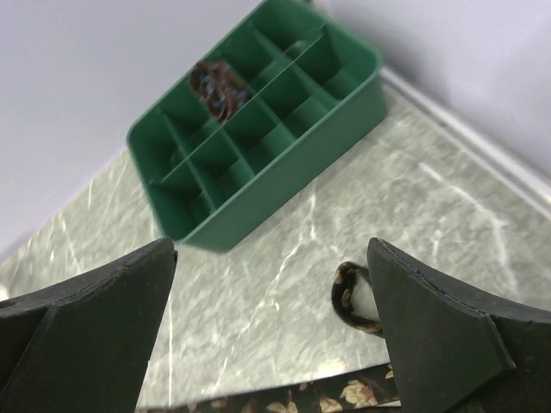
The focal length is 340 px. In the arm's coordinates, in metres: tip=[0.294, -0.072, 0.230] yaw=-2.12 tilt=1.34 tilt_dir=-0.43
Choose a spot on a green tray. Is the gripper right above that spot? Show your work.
Green tray: pixel (215, 178)
Spot straight below the gripper: (384, 310)
Offset right in the picture ≈ -0.207 m
Offset up in the picture ≈ 0.186 m
Picture right, in the arm's axes = (cos(yaw), sin(yaw)) = (cos(-2.12), sin(-2.12)) = (-0.522, -0.853)
Picture up, in the arm's axes = (-sin(yaw), cos(yaw)) = (0.853, -0.522)
Move = offset right × picture right + offset up × picture up = -0.207 × (-0.522, -0.853) + 0.186 × (0.853, -0.522) = (0.267, 0.079) m
Goal = tip + move = (0.294, -0.072) + (0.267, 0.079) = (0.561, 0.007) m
Length of the move = √(0.267² + 0.079²) = 0.278 m
Lined up (within 0.02 m)? 0.278 ≥ 0.02, so no
